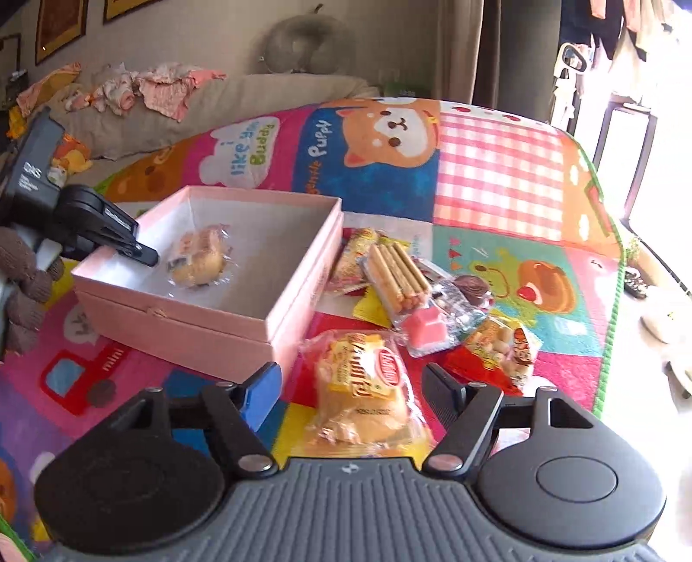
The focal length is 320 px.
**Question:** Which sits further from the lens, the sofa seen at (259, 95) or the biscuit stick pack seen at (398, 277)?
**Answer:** The sofa.

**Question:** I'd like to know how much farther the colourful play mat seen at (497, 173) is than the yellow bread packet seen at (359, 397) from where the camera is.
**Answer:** 21.6 centimetres.

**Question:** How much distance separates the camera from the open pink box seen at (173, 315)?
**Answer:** 18.6 centimetres.

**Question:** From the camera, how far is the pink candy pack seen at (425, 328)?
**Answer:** 24.4 centimetres.

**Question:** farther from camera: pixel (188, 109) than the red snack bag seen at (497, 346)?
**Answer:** Yep.

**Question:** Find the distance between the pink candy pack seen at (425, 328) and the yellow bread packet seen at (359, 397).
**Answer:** 8.9 centimetres.

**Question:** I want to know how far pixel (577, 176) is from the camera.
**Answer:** 38.2 centimetres.

